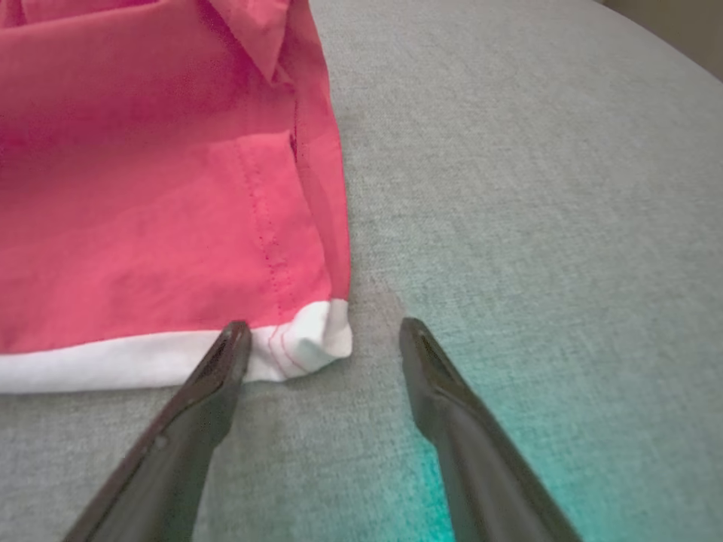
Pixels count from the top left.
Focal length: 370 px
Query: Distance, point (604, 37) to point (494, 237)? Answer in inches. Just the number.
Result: 8.5
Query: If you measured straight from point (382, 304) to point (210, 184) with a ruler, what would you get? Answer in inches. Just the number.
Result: 2.6
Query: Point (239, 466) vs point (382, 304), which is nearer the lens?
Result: point (239, 466)
